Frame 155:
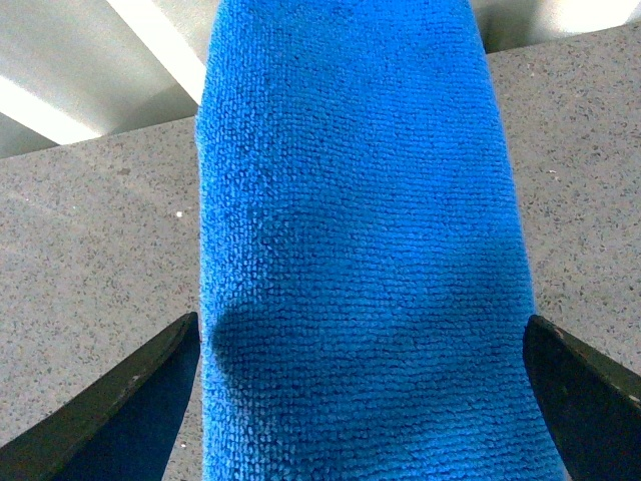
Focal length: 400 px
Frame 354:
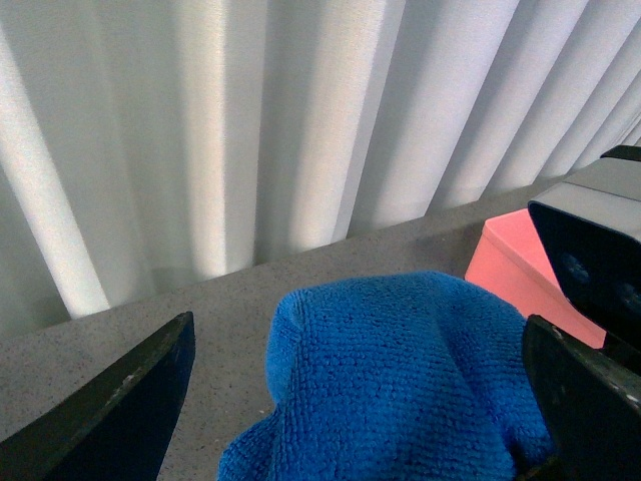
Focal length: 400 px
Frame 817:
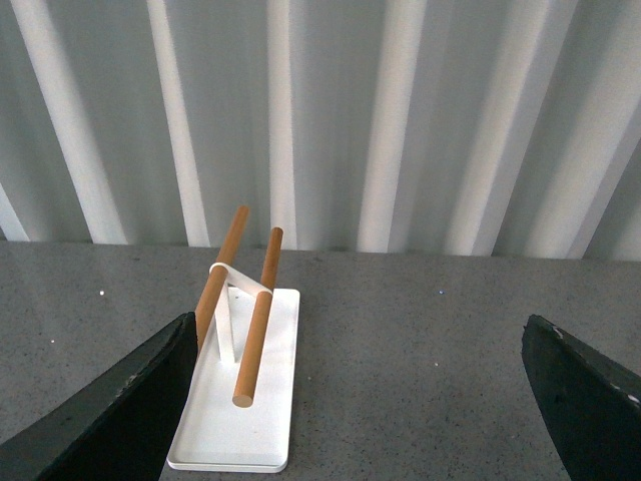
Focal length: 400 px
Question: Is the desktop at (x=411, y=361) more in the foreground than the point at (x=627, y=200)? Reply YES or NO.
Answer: YES.

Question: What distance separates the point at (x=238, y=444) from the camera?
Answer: 369 mm.

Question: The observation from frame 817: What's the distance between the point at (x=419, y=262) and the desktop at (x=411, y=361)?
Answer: 224 mm.

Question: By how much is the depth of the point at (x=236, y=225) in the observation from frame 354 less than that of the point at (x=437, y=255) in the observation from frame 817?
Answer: 184 mm.

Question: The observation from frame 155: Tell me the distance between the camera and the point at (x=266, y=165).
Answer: 110 mm.

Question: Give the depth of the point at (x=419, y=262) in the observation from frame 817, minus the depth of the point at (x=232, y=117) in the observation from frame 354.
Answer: 275 mm.

